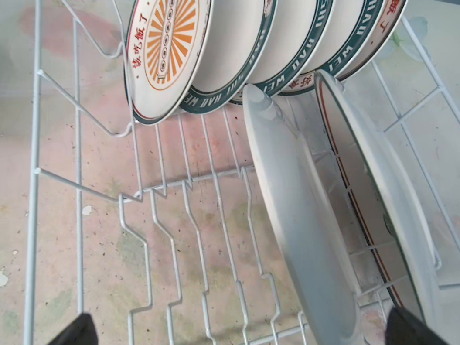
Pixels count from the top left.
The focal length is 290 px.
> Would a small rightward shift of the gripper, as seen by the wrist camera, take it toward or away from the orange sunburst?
away from
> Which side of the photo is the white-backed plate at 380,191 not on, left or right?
left
